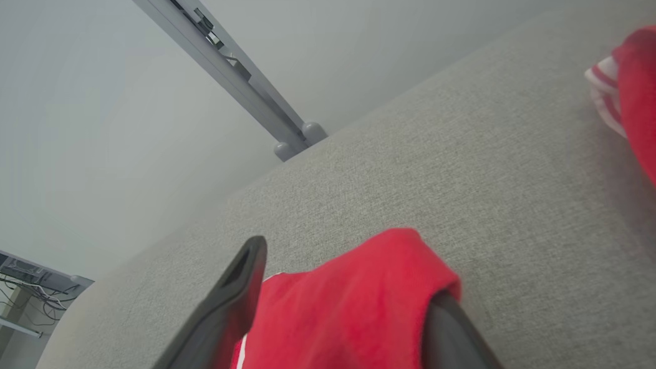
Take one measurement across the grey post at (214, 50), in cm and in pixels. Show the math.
True size ≈ 7.2 cm
Endpoints: (199, 65), (230, 35)
Size in pixels = √((230 − 199)² + (65 − 35)²) = 43 px
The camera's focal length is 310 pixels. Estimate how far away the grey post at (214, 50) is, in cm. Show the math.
Distance = focal length × true size ÷ size in pixels = 310 × 7.2 ÷ 43 = 51.9 cm
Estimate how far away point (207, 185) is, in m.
0.731
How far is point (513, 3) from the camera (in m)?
0.453
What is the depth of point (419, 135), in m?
0.250
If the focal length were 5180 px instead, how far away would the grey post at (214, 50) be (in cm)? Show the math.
Distance = focal length × true size ÷ size in pixels = 5180 × 7.2 ÷ 43 = 867.3 cm
